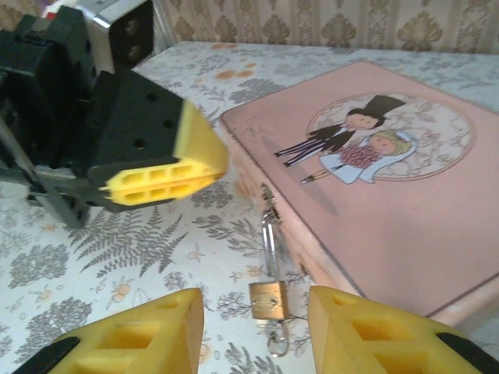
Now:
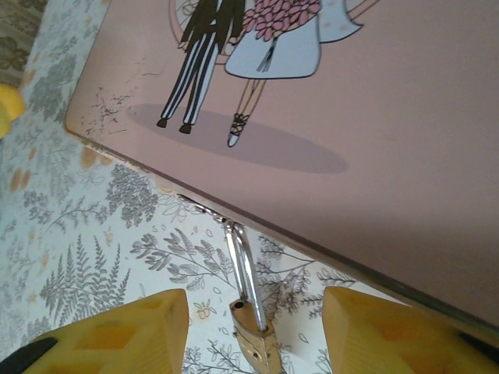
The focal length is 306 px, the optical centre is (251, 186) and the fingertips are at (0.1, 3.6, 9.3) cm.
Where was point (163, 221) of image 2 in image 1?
[233, 212]
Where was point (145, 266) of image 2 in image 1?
[205, 234]
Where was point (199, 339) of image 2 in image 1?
[245, 287]
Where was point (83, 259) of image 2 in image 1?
[134, 215]
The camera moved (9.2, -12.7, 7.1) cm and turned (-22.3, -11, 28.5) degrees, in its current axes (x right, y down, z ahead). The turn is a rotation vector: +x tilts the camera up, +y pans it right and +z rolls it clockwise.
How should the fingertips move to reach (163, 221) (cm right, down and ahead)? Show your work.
Match in image 1: (233, 212)
Lens distortion: small
Corrected for the turn = (233, 212) rotated by (22.3, 11, -28.5) degrees = (276, 85)
Disparity in y = 85 − 221 = -136 px
Pixels from centre = 85 − 186 = -101 px
Depth = (focal length × move down − pixels from centre × move ahead) / disparity = (306 × (-12.7) − (-101) × 7.1) / (-136) = (-3886.2 − (-717.1)) / (-136) = -3169.1 / (-136) = 23.3 cm
Right of the camera = (x − centre x) × depth / focal length = (163 − 251) × 23.3 / 306 = -6.7 cm
Down from the camera = (y − centre y) × depth / focal length = (221 − 186) × 23.3 / 306 = 2.7 cm
From the fingertips = (right, down, depth) − fingertips = (-6.7, 2.7, 23.3) − (0.1, 3.6, 9.3) = (-6.8, -0.9, 14.0) cm
Between the fingers? no
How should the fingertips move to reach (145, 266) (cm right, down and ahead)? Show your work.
Match in image 1: (205, 234)
Lens distortion: small
Corrected for the turn = (205, 234) rotated by (22.3, 11, -28.5) degrees = (261, 120)
Disparity in y = 120 − 266 = -146 px
Pixels from centre = 120 − 186 = -66 px
Depth = (focal length × move down − pixels from centre × move ahead) / disparity = (306 × (-12.7) − (-66) × 7.1) / (-146) = (-3886.2 − (-468.6)) / (-146) = -3417.6 / (-146) = 23.4 cm
Right of the camera = (x − centre x) × depth / focal length = (145 − 251) × 23.4 / 306 = -8.1 cm
Down from the camera = (y − centre y) × depth / focal length = (266 − 186) × 23.4 / 306 = 6.1 cm
From the fingertips = (right, down, depth) − fingertips = (-8.1, 6.1, 23.4) − (0.1, 3.6, 9.3) = (-8.2, 2.5, 14.1) cm
Between the fingers? no
